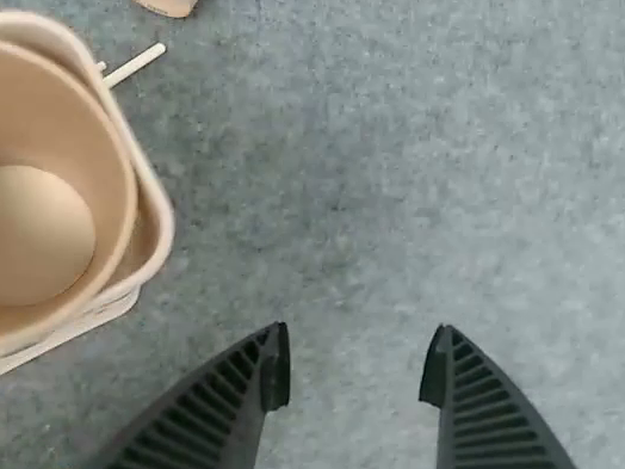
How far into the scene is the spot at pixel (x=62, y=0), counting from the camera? 295 millimetres.
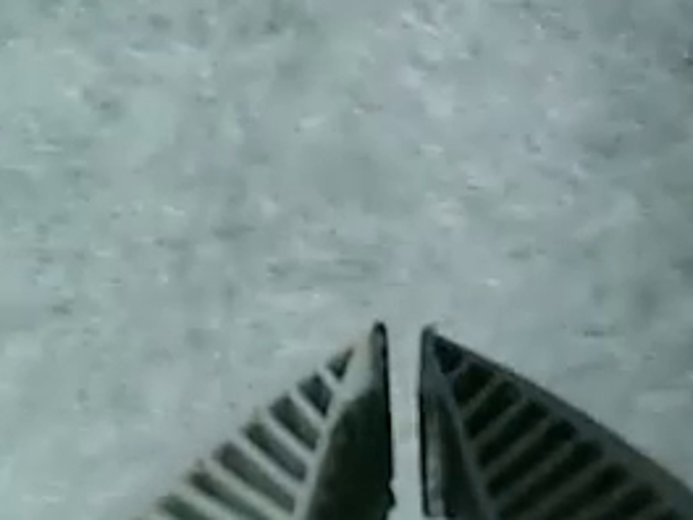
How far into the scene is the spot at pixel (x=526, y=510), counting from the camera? 102 millimetres.
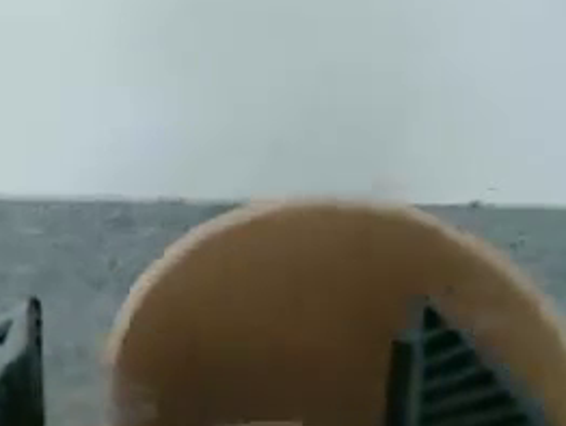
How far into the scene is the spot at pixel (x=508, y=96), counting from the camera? 341 millimetres.
